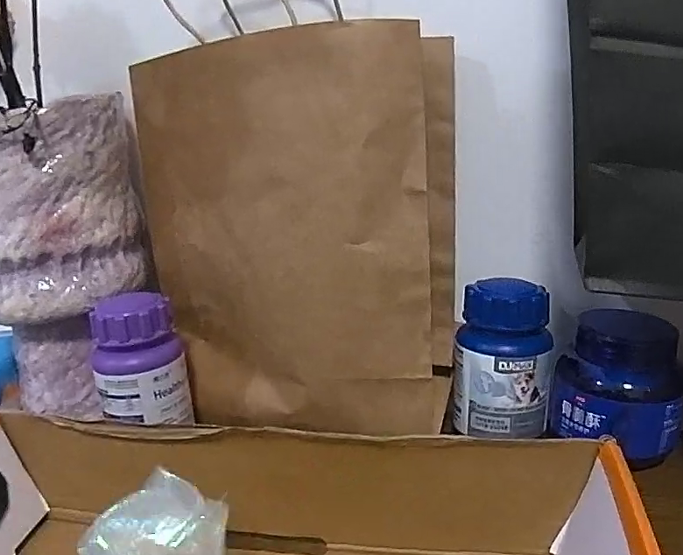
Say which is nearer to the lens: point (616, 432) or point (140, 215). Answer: Point (616, 432) is nearer.
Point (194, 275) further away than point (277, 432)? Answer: Yes.
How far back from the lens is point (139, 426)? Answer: It's roughly 31.4 cm from the lens.
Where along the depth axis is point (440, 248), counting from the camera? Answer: Its depth is about 40.0 cm.
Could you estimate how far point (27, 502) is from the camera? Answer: Roughly 32.6 cm from the viewpoint.
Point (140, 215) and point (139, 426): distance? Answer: Somewhere around 19.4 cm.
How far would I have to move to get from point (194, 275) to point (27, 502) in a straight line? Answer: Straight line: 18.4 cm.
